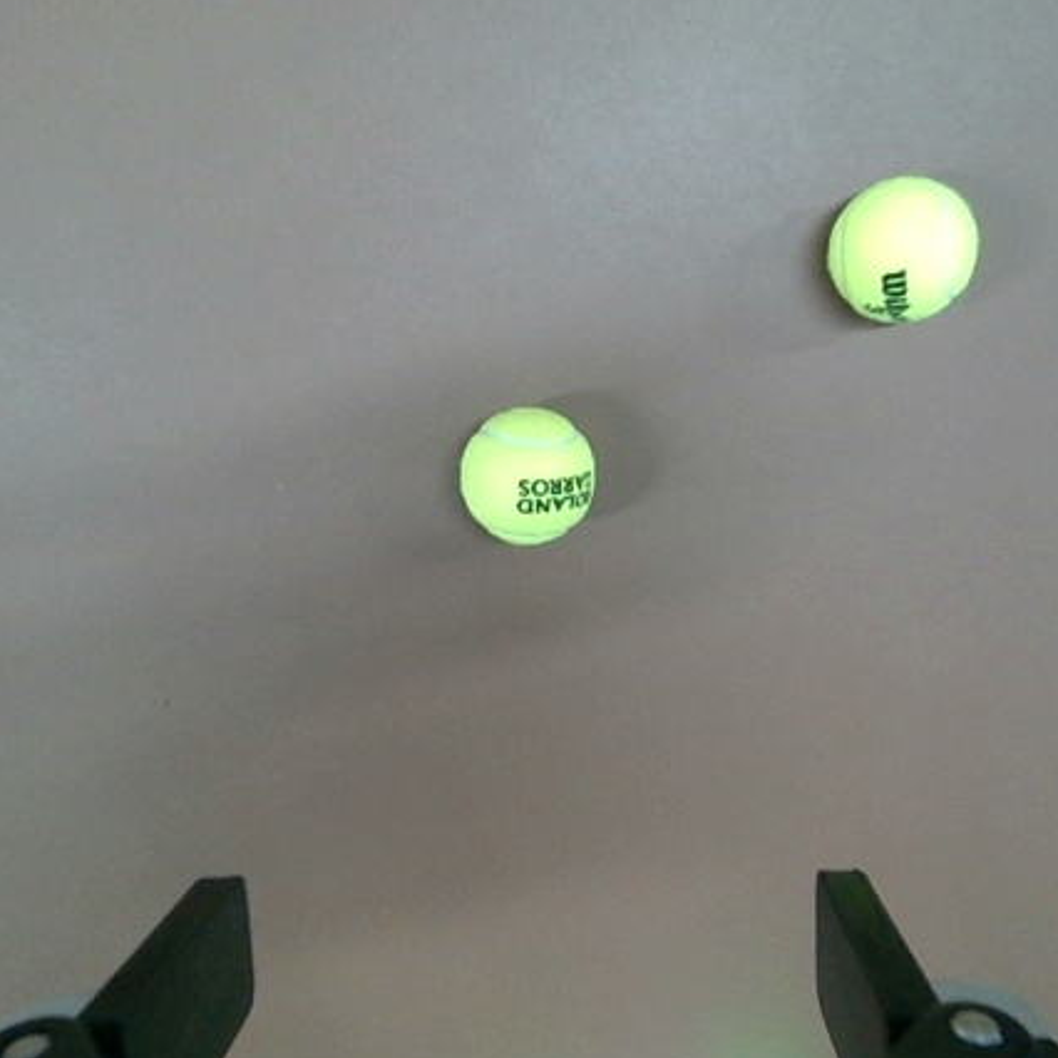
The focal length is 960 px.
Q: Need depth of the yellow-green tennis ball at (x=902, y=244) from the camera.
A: Around 43.2cm.
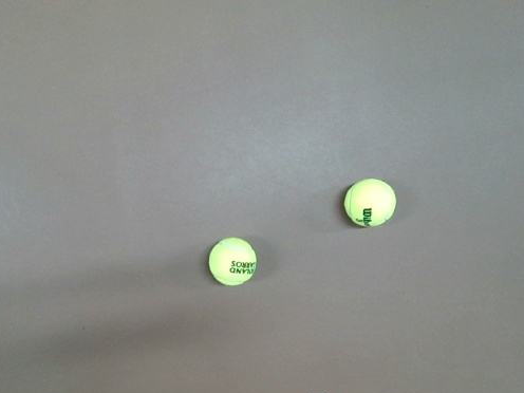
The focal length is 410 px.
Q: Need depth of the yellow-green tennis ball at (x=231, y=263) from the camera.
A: Around 56.8cm.
